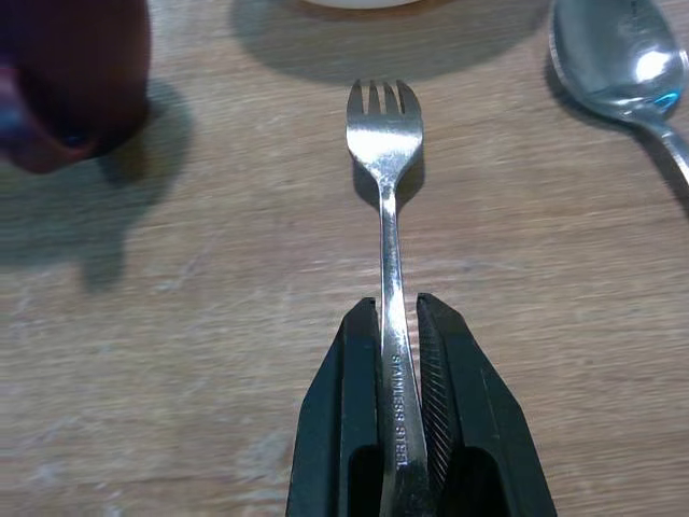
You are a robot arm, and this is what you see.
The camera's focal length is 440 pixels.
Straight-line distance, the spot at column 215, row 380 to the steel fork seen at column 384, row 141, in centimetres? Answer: Roughly 8.8 centimetres.
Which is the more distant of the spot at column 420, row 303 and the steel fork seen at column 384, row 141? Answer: The steel fork seen at column 384, row 141.
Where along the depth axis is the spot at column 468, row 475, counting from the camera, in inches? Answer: Roughly 2.6 inches.
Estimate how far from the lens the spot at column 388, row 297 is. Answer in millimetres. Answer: Roughly 117 millimetres.
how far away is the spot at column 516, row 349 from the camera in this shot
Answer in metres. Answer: Roughly 0.117 metres.
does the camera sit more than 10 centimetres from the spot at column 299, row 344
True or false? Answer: True.
